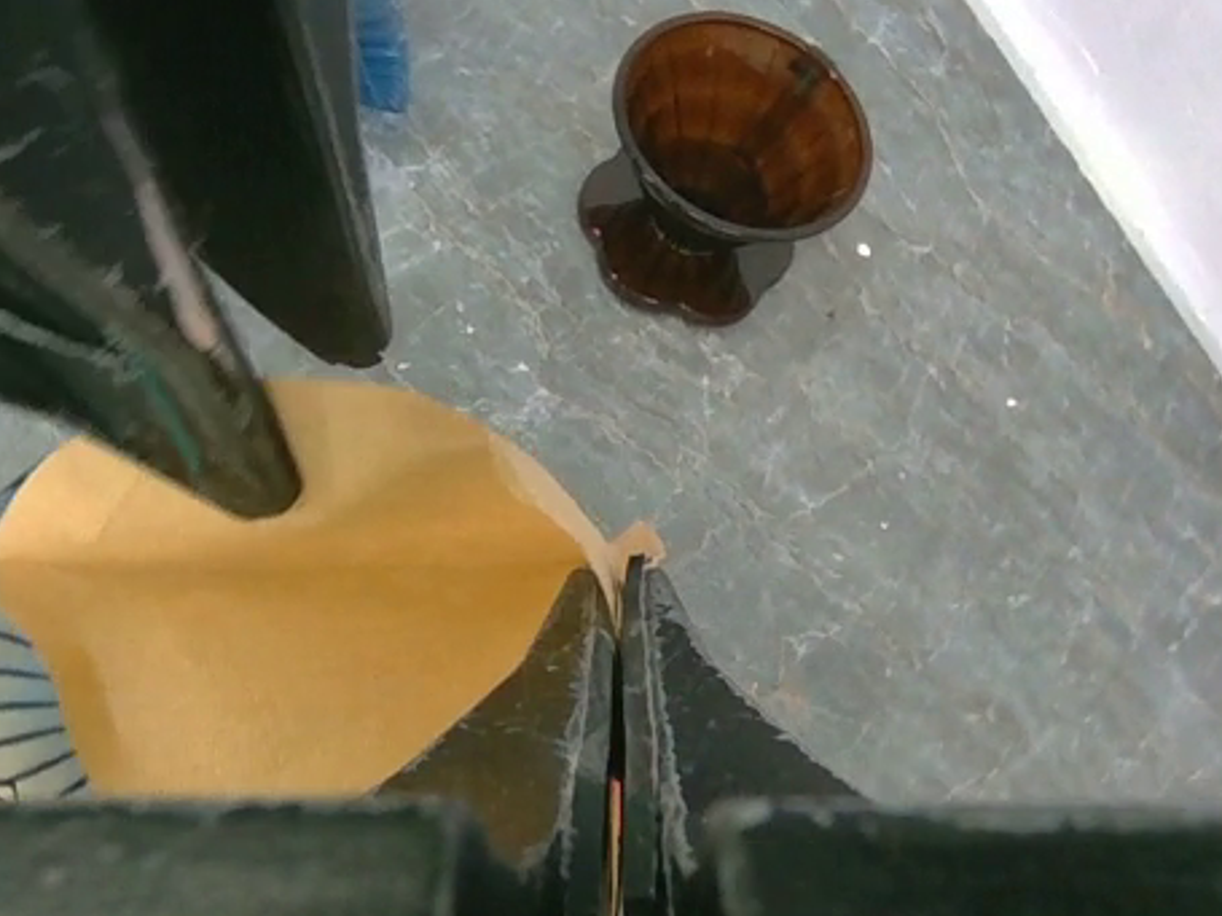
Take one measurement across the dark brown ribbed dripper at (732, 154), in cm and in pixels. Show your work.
Actual size ≈ 12.1 cm
Opposite edges: (683, 314), (772, 27)
Apparent size = √((772 − 683)² + (314 − 27)²) = 300 px
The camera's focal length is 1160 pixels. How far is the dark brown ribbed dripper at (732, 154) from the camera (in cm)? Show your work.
Depth = focal length × actual size ÷ apparent size = 1160 × 12.1 ÷ 300 = 46.8 cm
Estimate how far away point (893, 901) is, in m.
0.03
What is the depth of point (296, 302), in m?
0.16
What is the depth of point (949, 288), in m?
0.55
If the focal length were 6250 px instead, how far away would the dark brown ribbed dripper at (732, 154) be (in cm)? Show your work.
Depth = focal length × actual size ÷ apparent size = 6250 × 12.1 ÷ 300 = 252.1 cm
